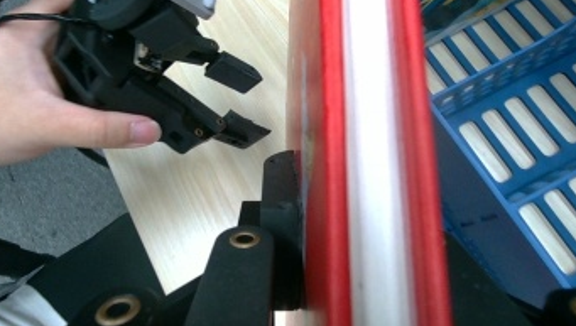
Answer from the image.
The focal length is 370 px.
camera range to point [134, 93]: 19 cm
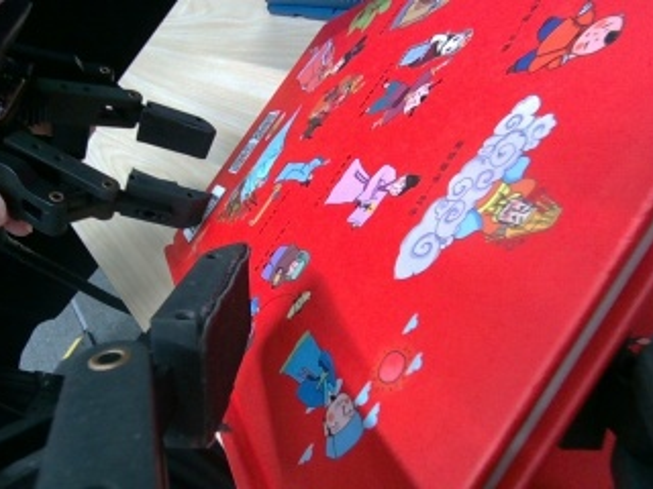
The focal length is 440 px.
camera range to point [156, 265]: 29 cm
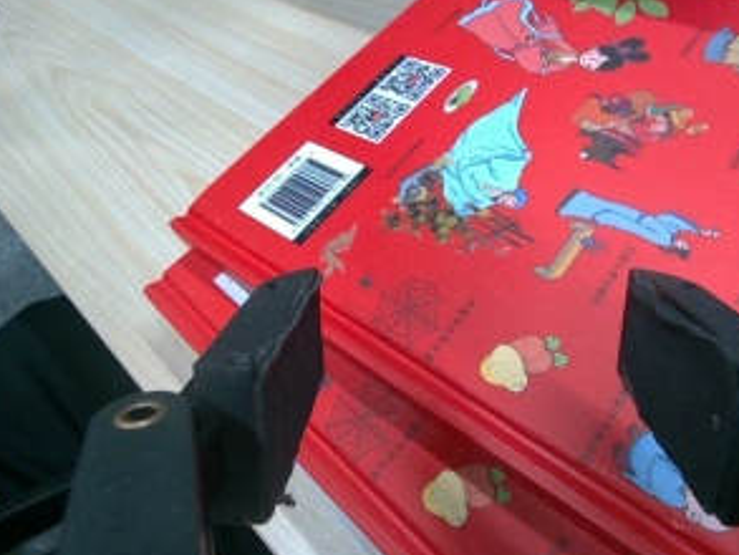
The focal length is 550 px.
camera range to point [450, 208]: 16 cm
